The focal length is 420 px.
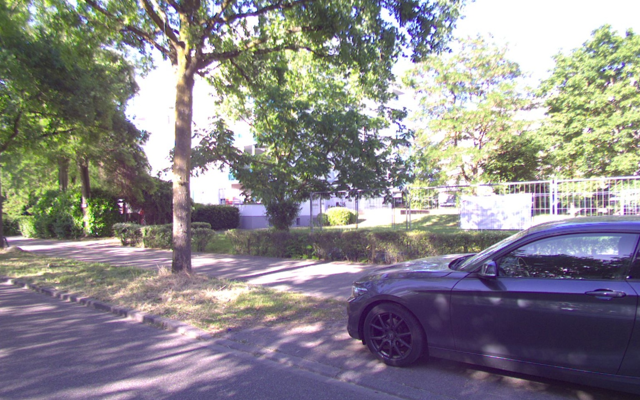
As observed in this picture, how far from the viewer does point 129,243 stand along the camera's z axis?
19.5 metres

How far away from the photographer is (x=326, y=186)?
1916 centimetres

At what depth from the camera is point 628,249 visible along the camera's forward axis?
3.96m

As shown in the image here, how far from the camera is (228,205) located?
32.8 m

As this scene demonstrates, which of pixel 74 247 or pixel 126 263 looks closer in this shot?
pixel 126 263

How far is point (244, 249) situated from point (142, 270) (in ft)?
13.8

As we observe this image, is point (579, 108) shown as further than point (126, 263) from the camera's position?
Yes

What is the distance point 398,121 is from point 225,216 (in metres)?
16.7

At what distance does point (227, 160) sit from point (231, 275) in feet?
32.6

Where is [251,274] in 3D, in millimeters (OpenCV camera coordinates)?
(-1703, 1784, 10179)

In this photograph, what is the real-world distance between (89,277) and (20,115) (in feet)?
27.0

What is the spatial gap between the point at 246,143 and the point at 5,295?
2413 cm

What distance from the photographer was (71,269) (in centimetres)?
1147

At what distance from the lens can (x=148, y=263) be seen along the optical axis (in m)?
13.0

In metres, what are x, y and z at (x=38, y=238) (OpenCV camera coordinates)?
(-17.92, 2.38, 25.54)

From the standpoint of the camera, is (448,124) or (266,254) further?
(448,124)

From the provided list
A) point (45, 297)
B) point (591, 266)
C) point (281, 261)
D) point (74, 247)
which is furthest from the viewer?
point (74, 247)

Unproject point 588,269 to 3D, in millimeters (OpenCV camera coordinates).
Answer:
(2854, 722, 4555)

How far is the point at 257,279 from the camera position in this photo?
9.44 metres

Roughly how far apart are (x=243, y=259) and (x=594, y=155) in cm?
1800

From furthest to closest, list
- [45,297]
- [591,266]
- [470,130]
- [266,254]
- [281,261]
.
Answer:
[470,130] > [266,254] > [281,261] > [45,297] > [591,266]

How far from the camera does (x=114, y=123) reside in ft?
63.9

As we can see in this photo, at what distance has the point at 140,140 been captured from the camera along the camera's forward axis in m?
20.1
